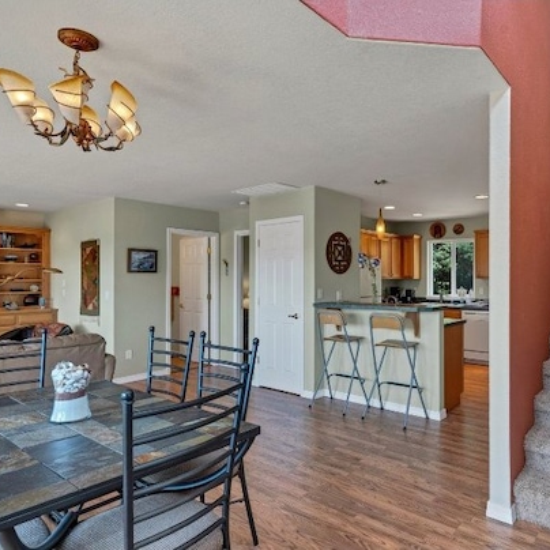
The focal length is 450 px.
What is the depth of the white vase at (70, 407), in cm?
179.1
